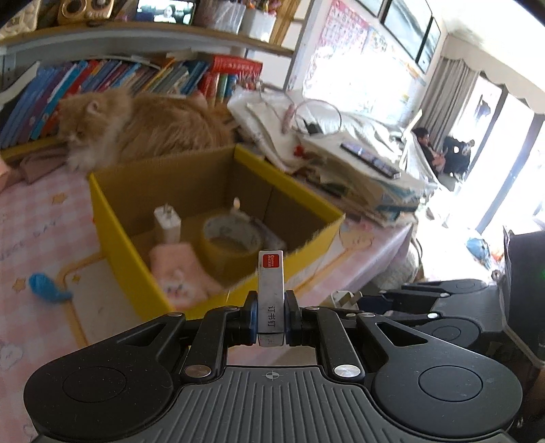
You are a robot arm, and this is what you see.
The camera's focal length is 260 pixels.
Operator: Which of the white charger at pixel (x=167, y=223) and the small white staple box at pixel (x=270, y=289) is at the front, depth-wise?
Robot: small white staple box
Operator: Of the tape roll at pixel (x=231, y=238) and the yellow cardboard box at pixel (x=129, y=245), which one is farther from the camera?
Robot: tape roll
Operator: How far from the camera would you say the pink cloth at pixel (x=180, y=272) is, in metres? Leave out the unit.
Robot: 0.295
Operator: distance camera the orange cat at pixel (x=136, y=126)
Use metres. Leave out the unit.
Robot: 0.414
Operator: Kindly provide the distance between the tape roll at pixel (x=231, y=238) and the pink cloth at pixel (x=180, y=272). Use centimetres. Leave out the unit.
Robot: 11.5
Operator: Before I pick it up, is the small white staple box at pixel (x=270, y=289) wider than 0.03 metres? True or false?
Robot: false
